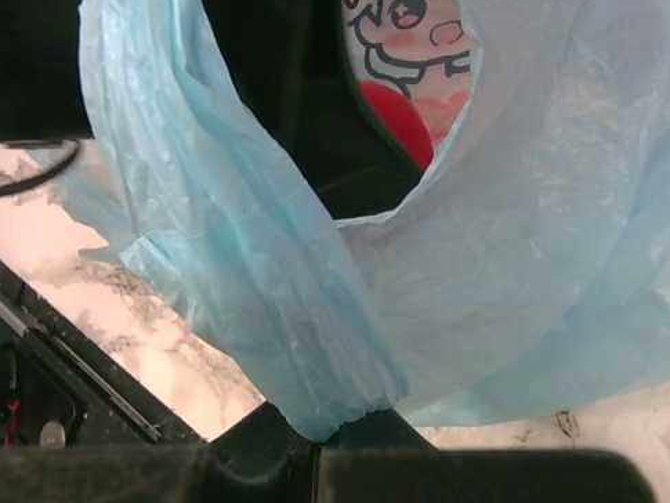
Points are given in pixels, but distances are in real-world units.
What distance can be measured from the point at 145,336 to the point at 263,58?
286mm

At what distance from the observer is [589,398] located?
0.754 ft

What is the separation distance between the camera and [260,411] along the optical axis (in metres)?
0.097

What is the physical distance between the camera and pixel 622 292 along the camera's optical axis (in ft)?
0.730

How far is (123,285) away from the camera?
40.7 cm

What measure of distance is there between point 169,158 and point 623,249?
20.2cm

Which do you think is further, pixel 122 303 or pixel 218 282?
pixel 122 303

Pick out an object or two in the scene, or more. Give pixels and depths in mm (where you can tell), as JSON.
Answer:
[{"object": "bag", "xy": [573, 228], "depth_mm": 226}, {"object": "apple", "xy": [397, 120]}]

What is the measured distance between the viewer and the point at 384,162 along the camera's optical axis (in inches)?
7.66

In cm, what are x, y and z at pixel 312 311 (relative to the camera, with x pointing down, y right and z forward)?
(1.0, -0.4, 8.7)

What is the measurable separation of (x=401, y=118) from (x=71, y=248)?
331mm

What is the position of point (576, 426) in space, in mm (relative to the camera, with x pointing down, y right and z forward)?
(78, 108, 233)

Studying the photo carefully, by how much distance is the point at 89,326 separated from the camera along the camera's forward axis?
16.50 inches

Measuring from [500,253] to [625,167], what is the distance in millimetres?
65

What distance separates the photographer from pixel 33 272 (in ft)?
1.541

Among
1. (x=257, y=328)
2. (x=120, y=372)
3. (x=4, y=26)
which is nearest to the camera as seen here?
(x=257, y=328)

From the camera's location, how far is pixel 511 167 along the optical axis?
9.06 inches

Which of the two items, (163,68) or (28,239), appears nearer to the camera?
(163,68)
